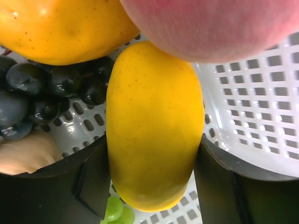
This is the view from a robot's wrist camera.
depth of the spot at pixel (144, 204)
11.3 cm
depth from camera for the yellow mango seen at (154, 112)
9.1 cm
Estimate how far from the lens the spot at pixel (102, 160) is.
11.1 cm
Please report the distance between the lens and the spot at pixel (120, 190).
11.5 cm
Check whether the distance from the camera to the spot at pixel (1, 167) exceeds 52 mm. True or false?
True
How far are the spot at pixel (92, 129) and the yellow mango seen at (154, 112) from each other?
8.2 cm
